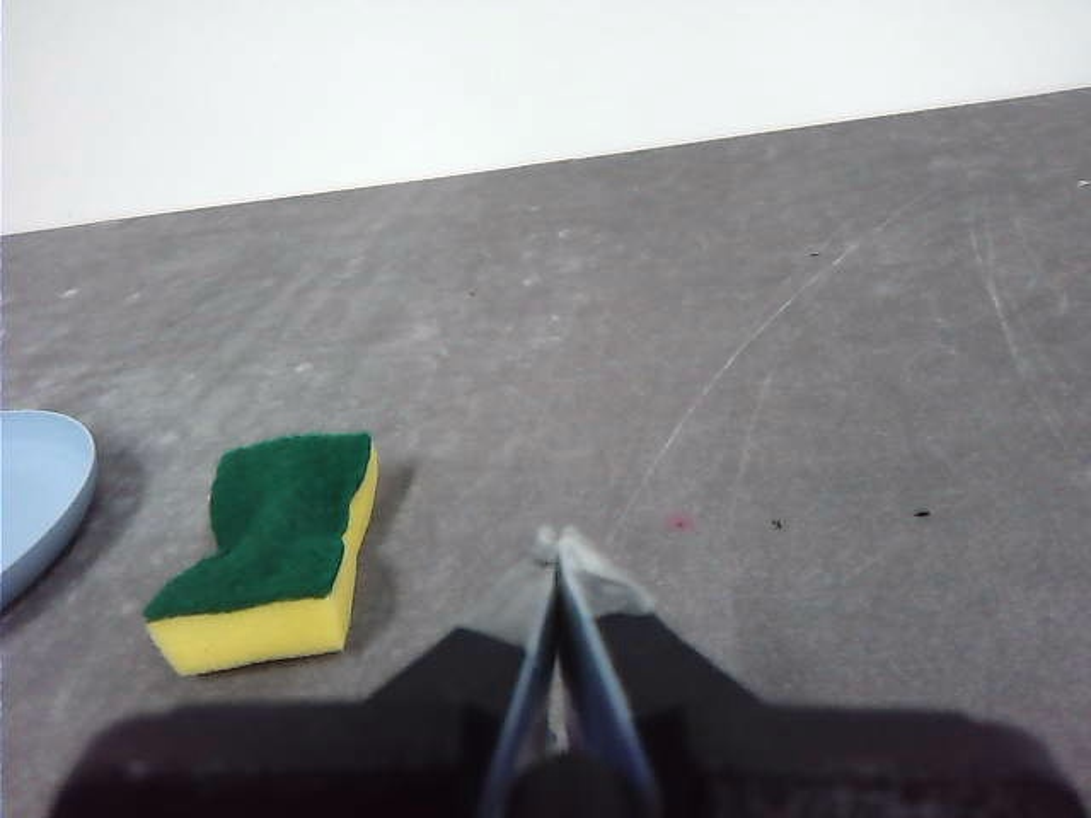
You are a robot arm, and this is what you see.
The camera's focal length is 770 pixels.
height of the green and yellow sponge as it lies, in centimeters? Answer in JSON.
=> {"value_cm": 3.8}
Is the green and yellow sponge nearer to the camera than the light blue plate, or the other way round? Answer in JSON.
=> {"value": "green and yellow sponge"}
